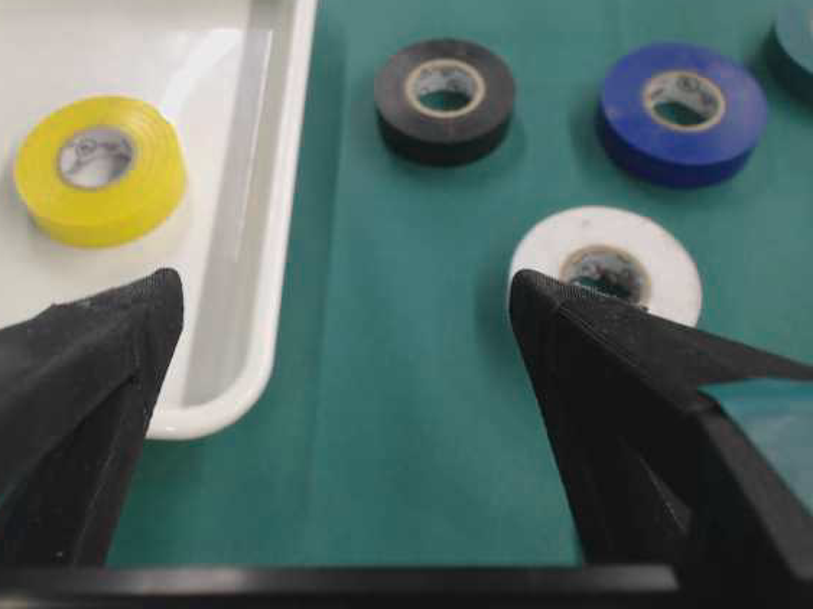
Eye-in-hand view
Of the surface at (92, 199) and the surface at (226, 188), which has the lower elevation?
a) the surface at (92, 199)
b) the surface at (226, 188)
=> b
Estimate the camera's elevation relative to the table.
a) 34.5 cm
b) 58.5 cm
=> a
